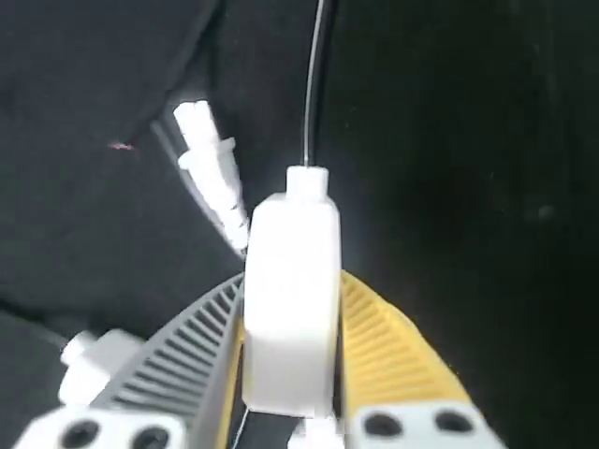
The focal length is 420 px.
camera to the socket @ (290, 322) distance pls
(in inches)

4.1

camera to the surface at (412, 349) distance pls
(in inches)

3.7

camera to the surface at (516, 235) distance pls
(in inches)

5.9

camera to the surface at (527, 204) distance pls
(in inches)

5.8

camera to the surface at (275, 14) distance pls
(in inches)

5.9

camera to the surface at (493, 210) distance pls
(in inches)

5.9

